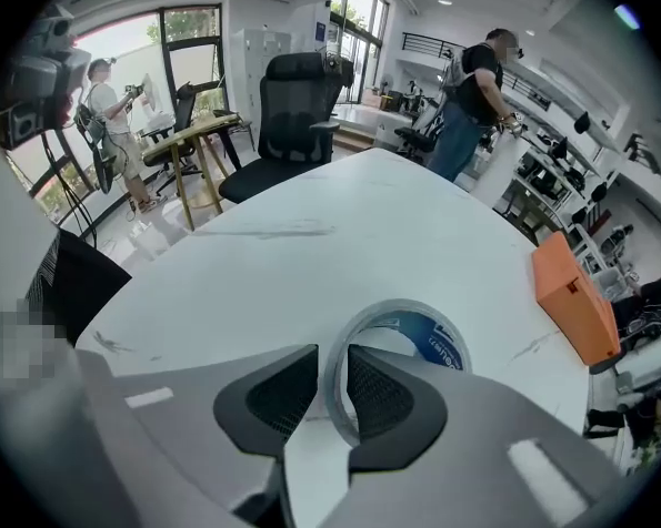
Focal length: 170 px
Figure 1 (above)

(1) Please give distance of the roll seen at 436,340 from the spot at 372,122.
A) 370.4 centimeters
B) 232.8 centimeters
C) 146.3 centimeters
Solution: A) 370.4 centimeters
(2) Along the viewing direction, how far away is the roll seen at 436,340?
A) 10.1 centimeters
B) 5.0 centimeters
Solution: A) 10.1 centimeters
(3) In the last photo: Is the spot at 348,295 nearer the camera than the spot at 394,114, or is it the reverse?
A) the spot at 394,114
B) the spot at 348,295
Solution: B) the spot at 348,295
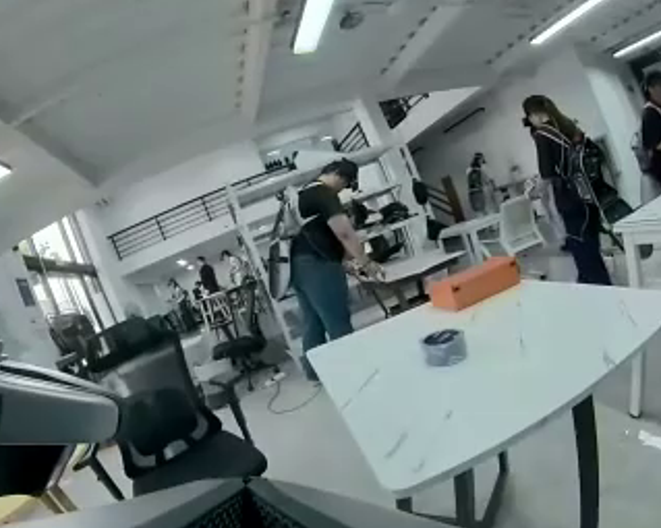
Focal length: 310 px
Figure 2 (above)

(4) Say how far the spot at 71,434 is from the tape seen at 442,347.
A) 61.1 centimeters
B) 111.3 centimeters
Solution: A) 61.1 centimeters
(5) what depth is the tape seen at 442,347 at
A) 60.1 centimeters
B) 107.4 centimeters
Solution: A) 60.1 centimeters
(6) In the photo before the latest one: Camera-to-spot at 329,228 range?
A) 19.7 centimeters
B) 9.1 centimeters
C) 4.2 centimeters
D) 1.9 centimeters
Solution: A) 19.7 centimeters
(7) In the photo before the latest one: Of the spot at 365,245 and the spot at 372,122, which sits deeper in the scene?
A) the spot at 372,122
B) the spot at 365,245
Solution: A) the spot at 372,122
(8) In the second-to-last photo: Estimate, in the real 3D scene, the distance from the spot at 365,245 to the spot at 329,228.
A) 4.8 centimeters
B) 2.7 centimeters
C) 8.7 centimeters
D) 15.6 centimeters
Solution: A) 4.8 centimeters
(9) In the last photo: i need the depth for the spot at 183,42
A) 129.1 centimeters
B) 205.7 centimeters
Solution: B) 205.7 centimeters
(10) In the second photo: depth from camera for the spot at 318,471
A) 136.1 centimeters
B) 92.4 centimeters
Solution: A) 136.1 centimeters
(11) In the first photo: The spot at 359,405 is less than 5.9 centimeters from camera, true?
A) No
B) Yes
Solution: A) No
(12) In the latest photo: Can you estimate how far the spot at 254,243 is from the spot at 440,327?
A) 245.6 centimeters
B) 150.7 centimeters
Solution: A) 245.6 centimeters
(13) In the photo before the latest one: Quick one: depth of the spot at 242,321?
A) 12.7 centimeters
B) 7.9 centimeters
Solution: A) 12.7 centimeters
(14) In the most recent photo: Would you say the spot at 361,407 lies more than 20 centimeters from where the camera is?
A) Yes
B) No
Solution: A) Yes
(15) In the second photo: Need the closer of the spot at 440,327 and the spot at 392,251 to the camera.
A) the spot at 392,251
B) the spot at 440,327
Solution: B) the spot at 440,327
